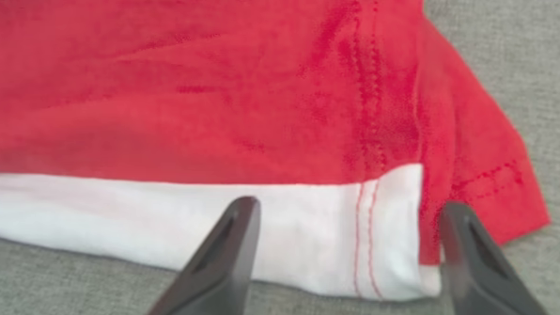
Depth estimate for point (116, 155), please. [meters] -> About 0.14 m
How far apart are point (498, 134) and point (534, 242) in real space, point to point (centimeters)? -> About 3 cm
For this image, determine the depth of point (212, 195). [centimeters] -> About 13 cm
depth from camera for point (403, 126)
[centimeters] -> About 11 cm
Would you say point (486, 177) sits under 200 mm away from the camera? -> Yes
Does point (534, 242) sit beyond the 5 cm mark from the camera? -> Yes
